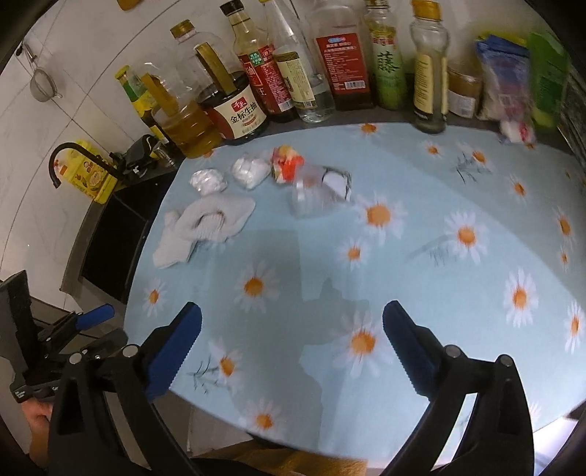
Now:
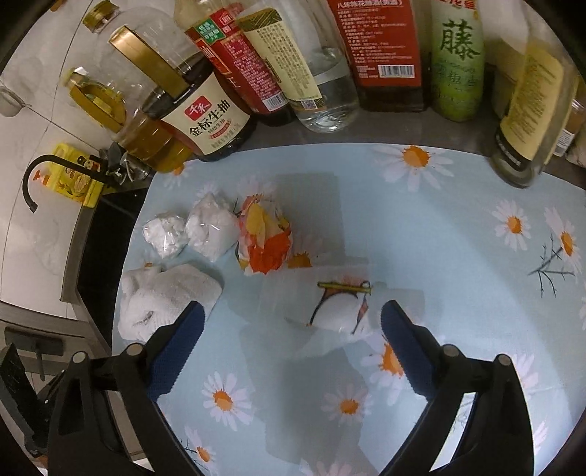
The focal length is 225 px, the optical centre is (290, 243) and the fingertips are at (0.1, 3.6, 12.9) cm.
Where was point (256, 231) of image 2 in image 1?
[286, 153]
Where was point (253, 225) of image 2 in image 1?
[284, 152]
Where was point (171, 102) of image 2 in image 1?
[221, 98]
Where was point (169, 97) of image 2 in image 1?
[222, 94]
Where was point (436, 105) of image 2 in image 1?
[380, 103]
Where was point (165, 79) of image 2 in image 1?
[223, 81]
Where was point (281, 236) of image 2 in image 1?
[299, 157]
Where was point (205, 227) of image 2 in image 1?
[248, 163]
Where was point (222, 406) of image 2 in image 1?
[252, 294]
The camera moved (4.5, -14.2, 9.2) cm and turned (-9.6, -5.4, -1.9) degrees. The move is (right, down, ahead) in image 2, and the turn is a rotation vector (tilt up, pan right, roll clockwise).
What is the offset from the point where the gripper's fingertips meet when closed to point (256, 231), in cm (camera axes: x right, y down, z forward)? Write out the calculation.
Match in image 1: (286, 153)
Lens distortion: small
Without the rotation = (286, 153) rotated by (9.6, 5.4, 1.9) degrees = (312, 105)
Disparity in y = 105 − 231 = -126 px
Pixels from centre = 105 − 243 = -138 px
Depth = (focal length × move down − pixels from centre × move ahead) ÷ disparity = (225 × (-14.2) − (-138) × 9.2) ÷ (-126) = (-3195 − (-1269.6)) ÷ (-126) = -1925.4 ÷ (-126) = 15.3 cm
Right of the camera = (x − centre x) × depth ÷ focal length = (256 − 290) × 15.3 ÷ 225 = -2.3 cm
Down from the camera = (y − centre y) × depth ÷ focal length = (231 − 243) × 15.3 ÷ 225 = -0.8 cm
Offset = (right, down, depth) − fingertips = (-2.3, -0.8, 15.3) − (0.1, 3.6, 12.9) = (-2.4, -4.4, 2.4) cm
Would the fingertips close on that exact spot? no
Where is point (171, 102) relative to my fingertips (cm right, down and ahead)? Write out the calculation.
Match in image 1: (221, 98)
Lens distortion: too large to triangulate
Estimated depth ≈ 16.5 cm
Right of the camera ≈ -11.6 cm
Down from the camera ≈ -13.7 cm
Offset = (right, down, depth) − fingertips = (-11.6, -13.7, 16.5) − (0.1, 3.6, 12.9) = (-11.7, -17.3, 3.6) cm
Would the fingertips close on that exact spot? no
